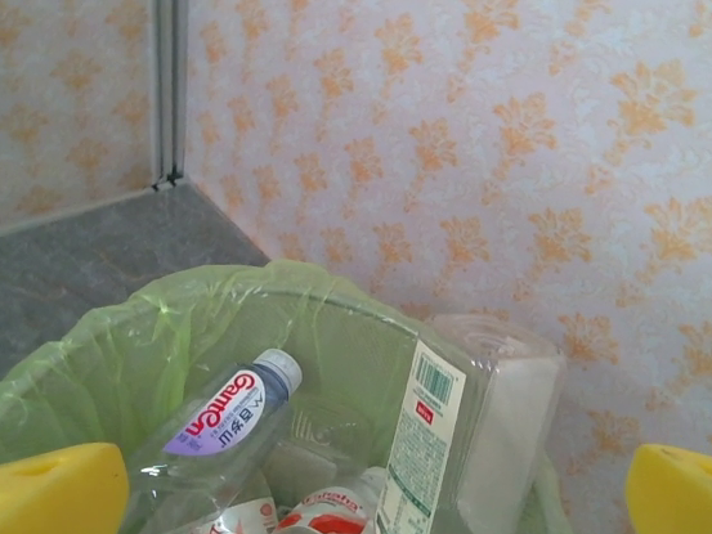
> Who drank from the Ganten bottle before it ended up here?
I can't tell from the photo who drank from that bottle.
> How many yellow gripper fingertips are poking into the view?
Two yellow fingertips are visible, one at each lower side.
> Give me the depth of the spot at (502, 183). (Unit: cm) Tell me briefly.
The spot at (502, 183) appears at a camera distance of 43.1 cm.
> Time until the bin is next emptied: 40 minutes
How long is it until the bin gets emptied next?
It is 40 minutes until the bin is next emptied.
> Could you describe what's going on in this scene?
A bin with a translucent green liner holds discarded plastic bottles and clear plastic packaging. Behind it is a pale wall with an orange floral pattern, and a dark grey surface shows at the left. Yellow gripper tips reach in from the lower edges.
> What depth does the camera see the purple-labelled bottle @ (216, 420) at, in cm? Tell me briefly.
Seen from the camera, the purple-labelled bottle @ (216, 420) lies at a depth of 26.5 cm.
